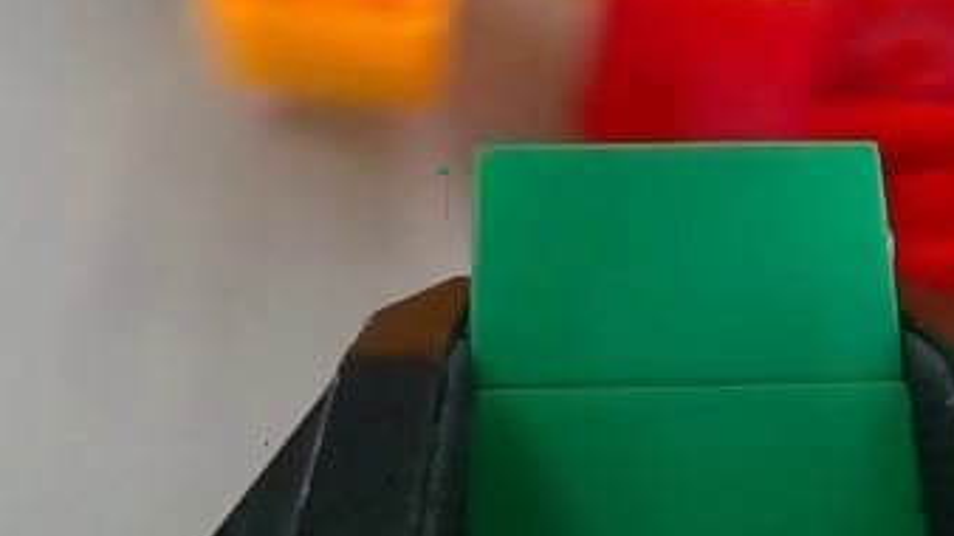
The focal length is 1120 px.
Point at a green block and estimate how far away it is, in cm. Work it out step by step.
Location: (633, 263)
Opposite edges: (474, 268), (889, 262)
Size in pixels = √((889 − 474)² + (268 − 262)²) = 415 px
Physical size ≈ 3.2 cm
Depth = focal length × physical size / size in pixels = 1120 × 3.2 / 415 = 8.6 cm
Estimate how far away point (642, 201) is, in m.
0.09
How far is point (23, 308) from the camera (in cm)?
15.2
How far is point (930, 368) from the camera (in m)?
0.08
